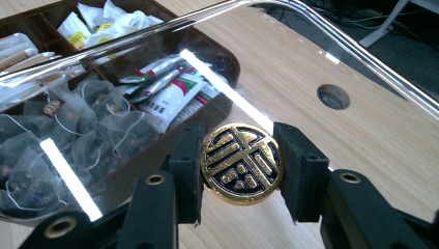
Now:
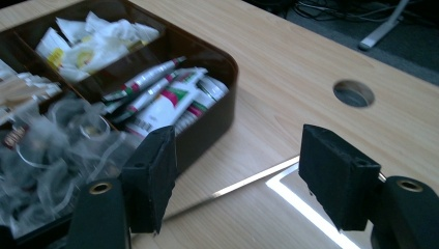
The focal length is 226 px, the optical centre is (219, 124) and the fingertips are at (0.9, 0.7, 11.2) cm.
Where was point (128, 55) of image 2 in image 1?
[143, 45]
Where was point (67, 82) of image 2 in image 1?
[91, 64]
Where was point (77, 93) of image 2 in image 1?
[100, 75]
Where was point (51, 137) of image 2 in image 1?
[81, 110]
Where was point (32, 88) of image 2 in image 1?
[63, 68]
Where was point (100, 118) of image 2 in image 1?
[123, 99]
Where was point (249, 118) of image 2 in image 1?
[243, 109]
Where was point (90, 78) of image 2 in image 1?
[109, 62]
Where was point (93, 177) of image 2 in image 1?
[116, 147]
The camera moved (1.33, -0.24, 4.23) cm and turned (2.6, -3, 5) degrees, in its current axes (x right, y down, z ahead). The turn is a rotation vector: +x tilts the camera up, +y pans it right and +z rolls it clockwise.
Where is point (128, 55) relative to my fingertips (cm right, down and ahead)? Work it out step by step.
Match in image 1: (143, 45)
Lens distortion: small
With the camera's turn undone = (143, 45) rotated by (-2.6, 3, -5) degrees = (151, 64)
Shift in x = 151 - 128 = 23 px
Pixels from centre = 151 - 219 = -68 px
Depth = (focal length · move right - pixels from centre · move ahead) / shift = (226 · 1.33 - (-68) · 4.23) / 23 = (300.58 - (-287.64)) / 23 = 588.22 / 23 = 25.6 cm
Right of the camera = (x - centre x) · depth / focal length = (128 - 219) · 25.6 / 226 = -10.3 cm
Down from the camera = (y - centre y) · depth / focal length = (55 - 124) · 25.6 / 226 = -7.8 cm
Offset = (right, down, depth) - fingertips = (-10.3, -7.8, 25.6) - (0.9, 0.7, 11.2) = (-11.2, -8.5, 14.4) cm
If I closed now, would that point be between the fingertips? no
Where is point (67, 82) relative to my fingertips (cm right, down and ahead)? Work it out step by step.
Match in image 1: (91, 64)
Lens distortion: small
With the camera's turn undone = (91, 64) rotated by (-2.6, 3, -5) degrees = (103, 87)
Shift in x = 103 - 67 = 36 px
Pixels from centre = 103 - 219 = -116 px
Depth = (focal length · move right - pixels from centre · move ahead) / shift = (226 · 1.33 - (-116) · 4.23) / 36 = (300.58 - (-490.68)) / 36 = 791.26 / 36 = 22.0 cm
Right of the camera = (x - centre x) · depth / focal length = (67 - 219) · 22.0 / 226 = -14.8 cm
Down from the camera = (y - centre y) · depth / focal length = (82 - 124) · 22.0 / 226 = -4.1 cm
Offset = (right, down, depth) - fingertips = (-14.8, -4.1, 22.0) - (0.9, 0.7, 11.2) = (-15.7, -4.8, 10.8) cm
If I closed now, would that point be between the fingertips? no
